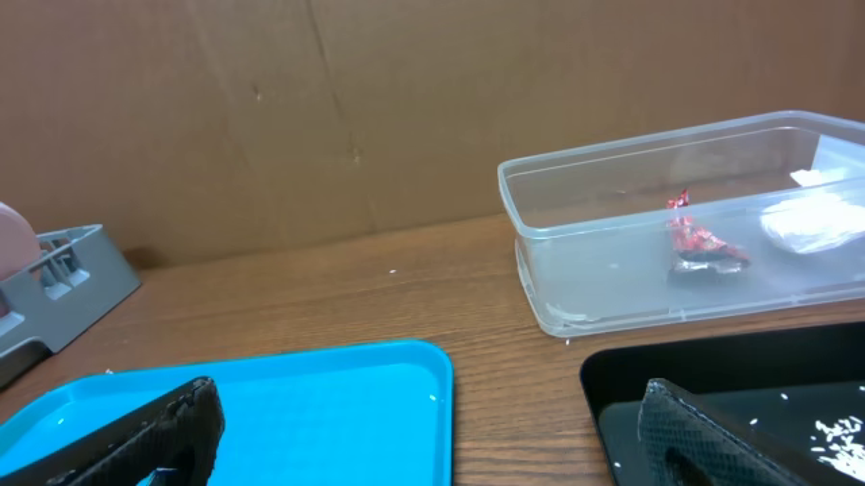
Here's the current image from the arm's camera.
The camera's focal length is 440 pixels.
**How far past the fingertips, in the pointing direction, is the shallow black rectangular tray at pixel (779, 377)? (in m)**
0.150 meters

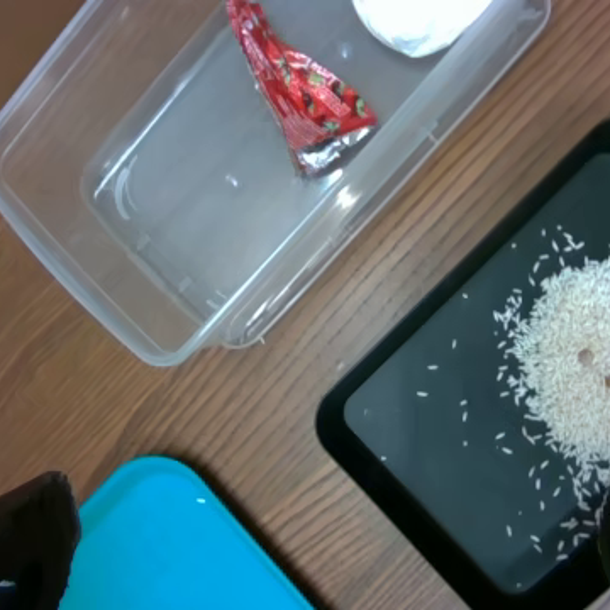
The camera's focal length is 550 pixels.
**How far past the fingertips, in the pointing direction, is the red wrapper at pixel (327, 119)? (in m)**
0.307 meters

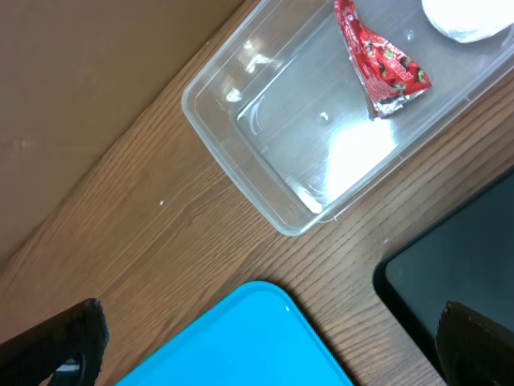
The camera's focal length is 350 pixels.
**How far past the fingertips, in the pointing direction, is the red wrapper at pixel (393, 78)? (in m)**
0.295 meters

